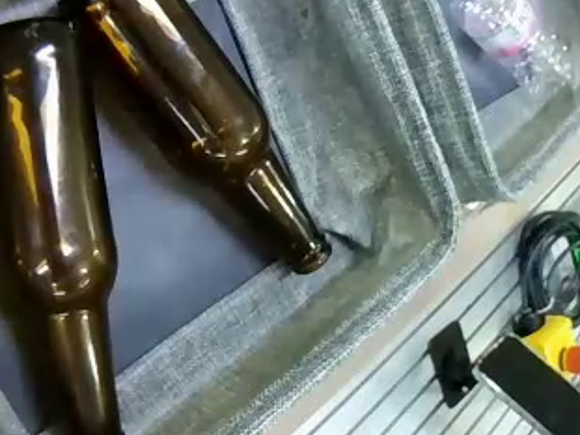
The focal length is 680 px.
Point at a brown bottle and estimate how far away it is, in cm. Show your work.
Pixel: (207, 120)
Endpoints: (165, 150), (248, 90)
Apparent size = sqrt((248 - 165)^2 + (150 - 90)^2) = 102 px
Real size ≈ 5.1 cm
Distance from the camera = focal length * real size / apparent size = 680 * 5.1 / 102 = 34.0 cm
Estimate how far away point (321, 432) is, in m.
0.608
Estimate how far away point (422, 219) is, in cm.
39.2
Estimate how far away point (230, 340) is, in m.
0.364
